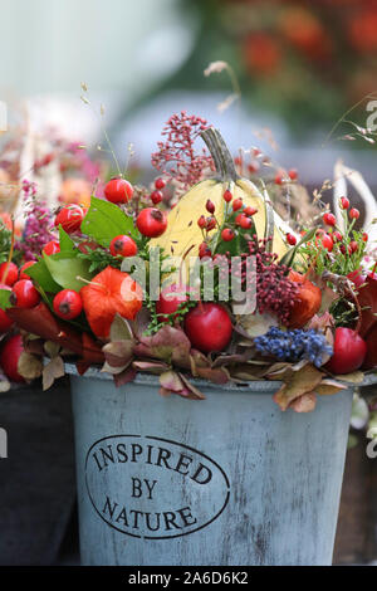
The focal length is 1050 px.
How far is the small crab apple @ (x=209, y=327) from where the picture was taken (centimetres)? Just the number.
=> 69.2
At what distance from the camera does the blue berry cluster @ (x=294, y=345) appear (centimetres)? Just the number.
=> 68.2
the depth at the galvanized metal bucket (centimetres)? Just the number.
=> 72.5
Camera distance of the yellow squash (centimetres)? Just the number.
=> 77.9
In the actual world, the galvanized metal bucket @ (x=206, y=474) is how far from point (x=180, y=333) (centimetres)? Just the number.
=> 10.7
